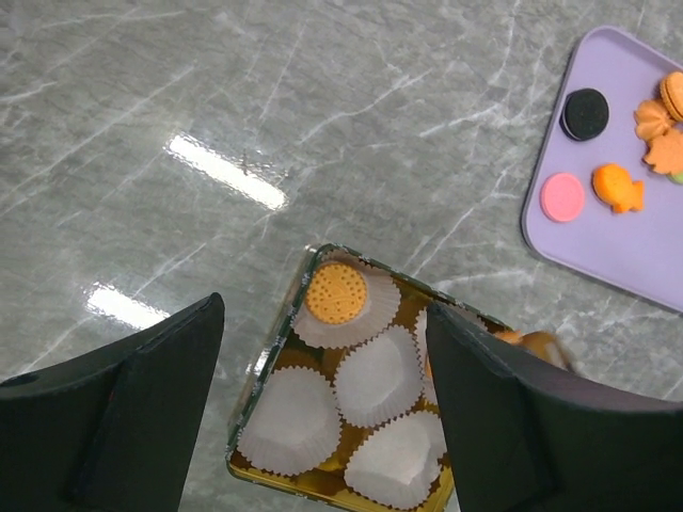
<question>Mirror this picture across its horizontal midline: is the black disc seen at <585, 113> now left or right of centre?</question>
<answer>Right</answer>
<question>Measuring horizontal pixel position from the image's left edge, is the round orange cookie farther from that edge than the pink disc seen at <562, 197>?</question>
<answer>No</answer>
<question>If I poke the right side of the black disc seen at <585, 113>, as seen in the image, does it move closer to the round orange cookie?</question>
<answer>Yes</answer>
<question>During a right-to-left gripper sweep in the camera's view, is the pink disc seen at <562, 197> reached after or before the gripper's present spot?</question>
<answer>Before</answer>
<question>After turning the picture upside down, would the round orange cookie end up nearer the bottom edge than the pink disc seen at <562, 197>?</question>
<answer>No</answer>
